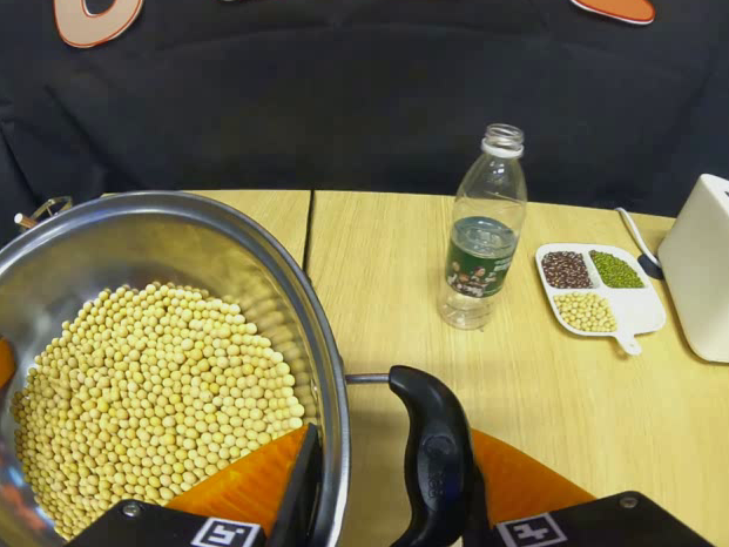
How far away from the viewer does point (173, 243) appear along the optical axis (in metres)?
0.198

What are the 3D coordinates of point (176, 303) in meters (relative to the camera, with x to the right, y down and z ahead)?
(-0.119, 0.022, 0.215)

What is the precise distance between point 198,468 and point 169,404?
0.044 metres

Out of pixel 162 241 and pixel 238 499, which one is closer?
pixel 238 499

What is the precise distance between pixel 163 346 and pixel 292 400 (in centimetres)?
8.8

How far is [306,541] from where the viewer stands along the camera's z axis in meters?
0.079

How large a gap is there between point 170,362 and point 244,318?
53 millimetres

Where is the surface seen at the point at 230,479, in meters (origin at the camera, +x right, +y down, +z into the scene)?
(-0.041, 0.071, 0.094)

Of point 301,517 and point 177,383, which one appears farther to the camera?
point 177,383

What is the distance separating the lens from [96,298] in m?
0.213

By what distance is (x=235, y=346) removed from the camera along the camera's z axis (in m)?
0.198

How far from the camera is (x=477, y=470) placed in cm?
9.8

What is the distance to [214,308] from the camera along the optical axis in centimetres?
21.6

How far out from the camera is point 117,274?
0.212 metres

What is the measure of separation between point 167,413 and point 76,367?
0.077 meters

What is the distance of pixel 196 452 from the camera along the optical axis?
156 mm

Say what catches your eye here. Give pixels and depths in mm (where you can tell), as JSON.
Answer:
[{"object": "pot", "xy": [136, 210], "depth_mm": 182}, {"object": "plastic bottle", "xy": [483, 228]}, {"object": "wooden table", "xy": [618, 421]}]

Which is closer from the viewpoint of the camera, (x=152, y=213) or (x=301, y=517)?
(x=301, y=517)
